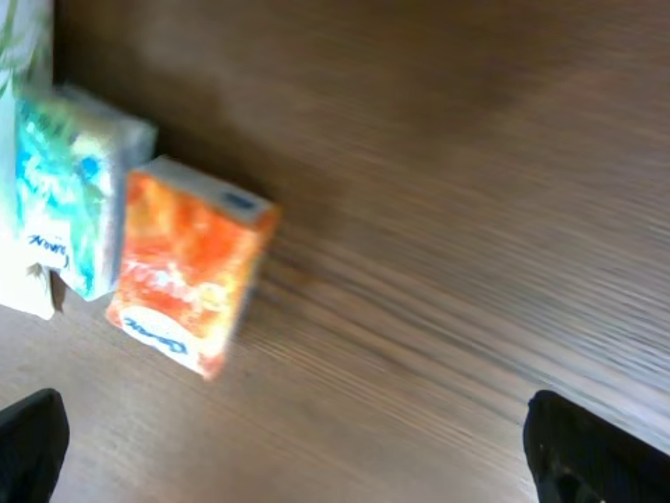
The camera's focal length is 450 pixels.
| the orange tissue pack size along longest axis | 72 millimetres. |
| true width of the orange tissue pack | 48 millimetres. |
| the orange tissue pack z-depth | 155 millimetres. |
